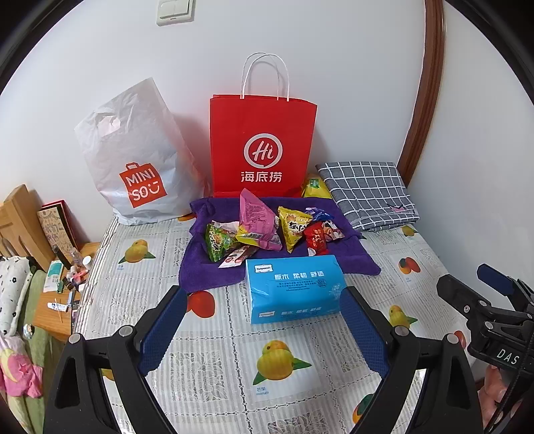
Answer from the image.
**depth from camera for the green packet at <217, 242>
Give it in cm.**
36.2

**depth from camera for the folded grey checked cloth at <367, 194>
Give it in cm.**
55.2

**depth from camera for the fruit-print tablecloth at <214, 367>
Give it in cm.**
23.6

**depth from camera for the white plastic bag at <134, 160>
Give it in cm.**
32.6

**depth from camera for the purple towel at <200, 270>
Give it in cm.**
32.6

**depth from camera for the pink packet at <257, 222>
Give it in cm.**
36.2

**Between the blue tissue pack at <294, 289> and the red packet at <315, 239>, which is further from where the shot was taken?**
red packet

